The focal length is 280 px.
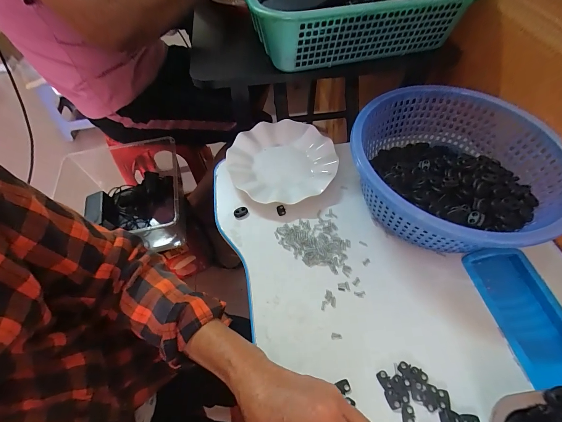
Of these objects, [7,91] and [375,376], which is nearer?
[375,376]

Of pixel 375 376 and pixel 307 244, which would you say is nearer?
pixel 375 376

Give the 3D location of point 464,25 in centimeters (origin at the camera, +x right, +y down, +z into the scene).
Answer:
(33.8, -34.1, 50.9)

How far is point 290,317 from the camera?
0.343m

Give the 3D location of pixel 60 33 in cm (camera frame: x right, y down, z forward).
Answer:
(-43.5, -35.1, 54.6)

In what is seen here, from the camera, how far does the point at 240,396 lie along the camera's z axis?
0.236m

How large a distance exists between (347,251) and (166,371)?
0.295 m

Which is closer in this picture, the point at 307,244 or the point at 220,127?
the point at 307,244

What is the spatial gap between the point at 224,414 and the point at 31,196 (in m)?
0.404

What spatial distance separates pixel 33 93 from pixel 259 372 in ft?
5.547

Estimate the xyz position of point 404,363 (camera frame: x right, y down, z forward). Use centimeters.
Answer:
(13.9, 17.1, 30.9)

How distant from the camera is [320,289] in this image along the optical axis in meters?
0.358

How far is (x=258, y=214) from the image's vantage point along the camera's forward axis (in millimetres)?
430

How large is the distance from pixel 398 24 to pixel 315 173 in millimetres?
276

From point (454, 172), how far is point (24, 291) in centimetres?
51.0

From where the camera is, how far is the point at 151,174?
825 mm

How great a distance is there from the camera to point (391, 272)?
370 mm

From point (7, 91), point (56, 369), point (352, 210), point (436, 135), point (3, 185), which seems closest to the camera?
point (3, 185)

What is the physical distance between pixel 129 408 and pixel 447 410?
352 millimetres

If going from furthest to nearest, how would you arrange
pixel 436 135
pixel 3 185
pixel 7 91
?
pixel 7 91 → pixel 436 135 → pixel 3 185

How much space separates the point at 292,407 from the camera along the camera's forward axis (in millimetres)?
224

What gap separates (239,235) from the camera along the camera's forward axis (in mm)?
408

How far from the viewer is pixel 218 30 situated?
533 millimetres
